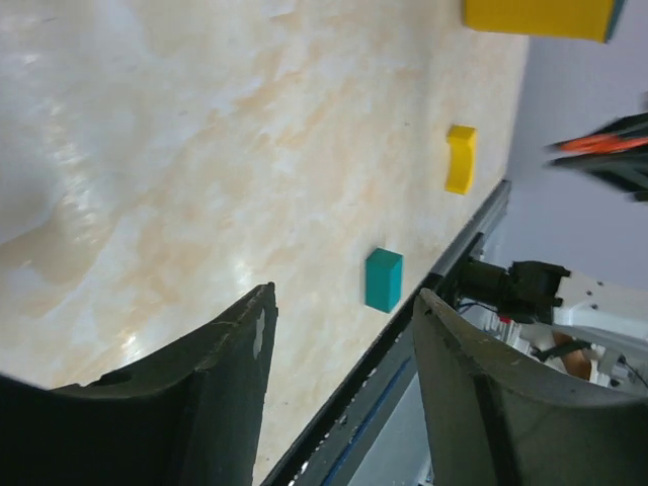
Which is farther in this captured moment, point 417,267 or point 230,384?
point 417,267

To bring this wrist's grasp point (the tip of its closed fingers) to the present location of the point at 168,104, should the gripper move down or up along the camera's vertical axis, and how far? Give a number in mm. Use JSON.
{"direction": "up", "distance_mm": 74}

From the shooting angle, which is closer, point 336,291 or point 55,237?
point 55,237

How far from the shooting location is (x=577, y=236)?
86.4cm

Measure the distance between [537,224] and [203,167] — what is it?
2.843 ft

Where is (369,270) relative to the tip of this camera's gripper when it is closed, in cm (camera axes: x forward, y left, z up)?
(23.1, -3.4, -0.5)

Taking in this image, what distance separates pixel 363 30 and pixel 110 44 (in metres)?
0.175

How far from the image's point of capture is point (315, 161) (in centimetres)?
27.1

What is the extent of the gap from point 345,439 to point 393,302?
6.49 inches

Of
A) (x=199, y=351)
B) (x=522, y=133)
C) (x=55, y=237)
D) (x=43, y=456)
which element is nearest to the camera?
(x=43, y=456)

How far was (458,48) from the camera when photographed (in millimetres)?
428

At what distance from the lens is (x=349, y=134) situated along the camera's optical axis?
297 mm

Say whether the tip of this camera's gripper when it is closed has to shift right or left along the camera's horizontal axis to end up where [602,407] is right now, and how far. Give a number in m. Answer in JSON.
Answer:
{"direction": "right", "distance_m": 0.021}

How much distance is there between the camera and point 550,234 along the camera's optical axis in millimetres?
895

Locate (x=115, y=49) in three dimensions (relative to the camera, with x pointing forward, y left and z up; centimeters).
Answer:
(15.1, 7.1, 6.6)

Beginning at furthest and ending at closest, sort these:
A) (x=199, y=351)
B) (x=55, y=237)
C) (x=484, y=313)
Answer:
(x=484, y=313) → (x=55, y=237) → (x=199, y=351)

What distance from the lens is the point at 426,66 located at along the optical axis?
376 millimetres

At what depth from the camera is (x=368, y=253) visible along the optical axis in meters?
0.376

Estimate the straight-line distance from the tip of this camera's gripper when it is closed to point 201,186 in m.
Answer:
0.091

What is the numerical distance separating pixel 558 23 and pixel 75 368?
43.2 cm

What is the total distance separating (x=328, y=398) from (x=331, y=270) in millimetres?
132

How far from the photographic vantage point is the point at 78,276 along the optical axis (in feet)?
0.532

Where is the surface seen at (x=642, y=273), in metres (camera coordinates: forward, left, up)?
(0.825, -0.625, -0.061)

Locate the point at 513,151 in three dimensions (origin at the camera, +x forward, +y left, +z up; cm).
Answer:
(85.9, -38.1, 18.4)

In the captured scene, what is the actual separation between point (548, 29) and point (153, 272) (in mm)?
390

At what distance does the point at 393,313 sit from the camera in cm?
48.2
